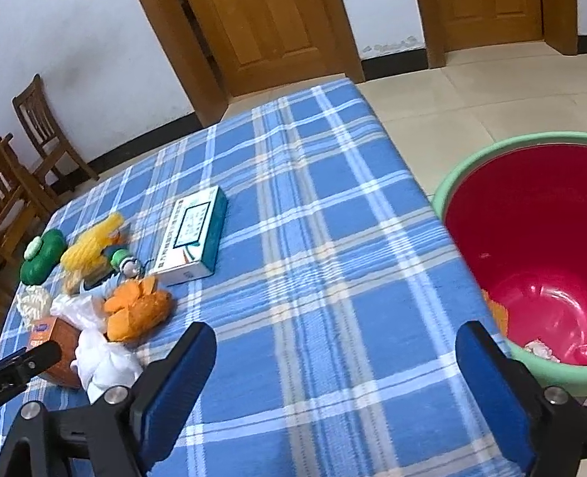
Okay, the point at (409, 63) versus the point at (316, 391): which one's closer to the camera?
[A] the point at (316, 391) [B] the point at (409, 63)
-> A
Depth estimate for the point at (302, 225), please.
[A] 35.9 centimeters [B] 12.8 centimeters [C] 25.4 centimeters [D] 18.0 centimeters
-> C
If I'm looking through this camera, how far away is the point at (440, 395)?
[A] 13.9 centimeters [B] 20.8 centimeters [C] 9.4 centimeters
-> A
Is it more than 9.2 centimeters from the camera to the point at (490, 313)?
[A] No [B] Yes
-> B
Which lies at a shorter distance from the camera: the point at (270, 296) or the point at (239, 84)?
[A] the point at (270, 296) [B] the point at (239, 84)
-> A
